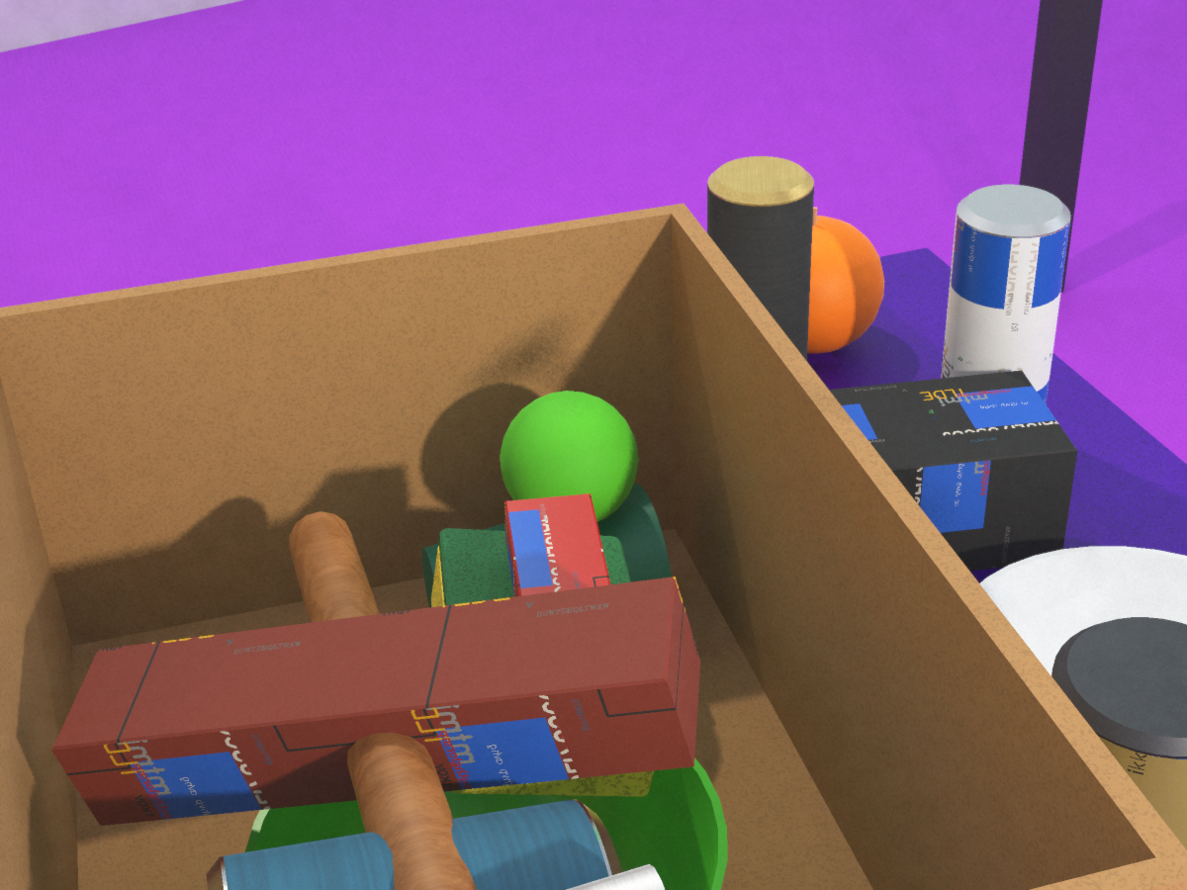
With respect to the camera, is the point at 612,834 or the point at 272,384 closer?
the point at 612,834

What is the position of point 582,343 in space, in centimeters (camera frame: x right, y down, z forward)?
(-0.5, -4.5, 73.9)

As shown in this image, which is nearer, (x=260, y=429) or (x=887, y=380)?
(x=260, y=429)

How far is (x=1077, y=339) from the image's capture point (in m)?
2.273

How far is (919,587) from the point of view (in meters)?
0.522

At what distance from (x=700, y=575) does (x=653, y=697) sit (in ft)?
0.957

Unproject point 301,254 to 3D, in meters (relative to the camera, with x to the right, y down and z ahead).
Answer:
(-0.449, -0.293, 2.572)

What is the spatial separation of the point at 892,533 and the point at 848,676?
0.086 metres

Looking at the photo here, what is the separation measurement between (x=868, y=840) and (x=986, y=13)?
3.027 m

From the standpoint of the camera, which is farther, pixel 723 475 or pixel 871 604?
pixel 723 475

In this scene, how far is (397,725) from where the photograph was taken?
0.504 metres

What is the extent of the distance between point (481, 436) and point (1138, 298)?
5.976 feet

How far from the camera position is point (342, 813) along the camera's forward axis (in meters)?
0.613

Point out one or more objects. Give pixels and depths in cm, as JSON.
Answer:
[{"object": "box", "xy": [388, 675], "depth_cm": 51.3}, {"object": "ball", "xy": [570, 451], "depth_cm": 66.2}]

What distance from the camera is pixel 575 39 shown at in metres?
3.335

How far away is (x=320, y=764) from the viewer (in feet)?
1.702

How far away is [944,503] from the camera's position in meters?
0.753

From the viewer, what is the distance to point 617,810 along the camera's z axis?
0.621 meters
